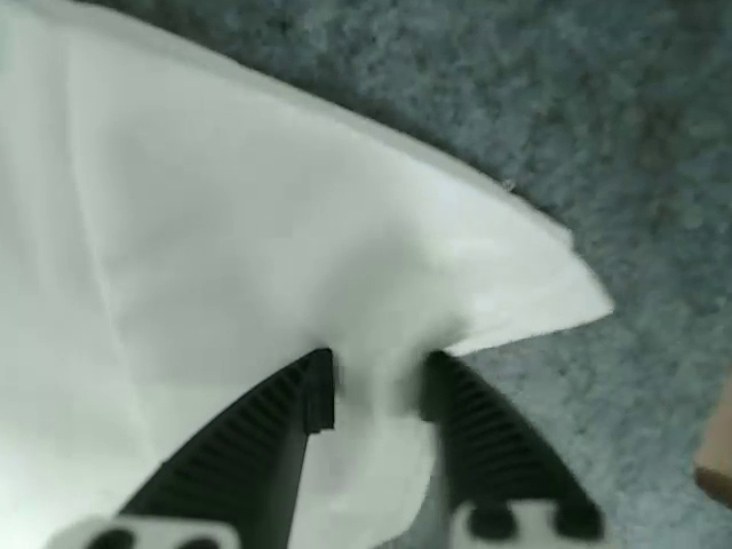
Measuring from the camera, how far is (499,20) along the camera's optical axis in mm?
86

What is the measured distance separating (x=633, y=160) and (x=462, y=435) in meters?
0.068

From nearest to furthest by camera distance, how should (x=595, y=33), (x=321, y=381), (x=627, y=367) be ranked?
(x=595, y=33)
(x=627, y=367)
(x=321, y=381)

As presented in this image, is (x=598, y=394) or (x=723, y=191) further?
(x=598, y=394)

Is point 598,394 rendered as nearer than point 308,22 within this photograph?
No

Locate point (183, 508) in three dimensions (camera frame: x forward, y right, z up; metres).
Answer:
(0.100, -0.035, -0.045)

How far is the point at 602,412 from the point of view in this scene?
0.127 m

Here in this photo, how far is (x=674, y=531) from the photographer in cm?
14.8

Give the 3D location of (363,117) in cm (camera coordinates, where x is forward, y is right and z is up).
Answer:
(9.6, 0.0, 3.0)

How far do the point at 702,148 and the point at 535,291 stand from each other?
4.0 cm

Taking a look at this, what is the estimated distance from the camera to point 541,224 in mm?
104

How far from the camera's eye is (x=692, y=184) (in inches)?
3.83

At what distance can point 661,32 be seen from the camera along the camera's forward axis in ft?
0.281

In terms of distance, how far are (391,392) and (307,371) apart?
1.02 inches

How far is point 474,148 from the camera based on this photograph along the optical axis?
0.096 meters

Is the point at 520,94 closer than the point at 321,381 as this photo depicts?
Yes

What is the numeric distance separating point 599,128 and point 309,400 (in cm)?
9.7

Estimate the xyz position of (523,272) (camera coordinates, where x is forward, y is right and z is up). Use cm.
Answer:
(11.3, 3.5, 0.1)

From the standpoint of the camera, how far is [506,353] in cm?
12.2

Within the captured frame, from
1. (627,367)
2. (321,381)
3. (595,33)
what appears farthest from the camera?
(321,381)

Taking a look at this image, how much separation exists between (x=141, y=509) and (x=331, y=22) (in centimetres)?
9.5

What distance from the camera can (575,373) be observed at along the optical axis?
0.396 feet
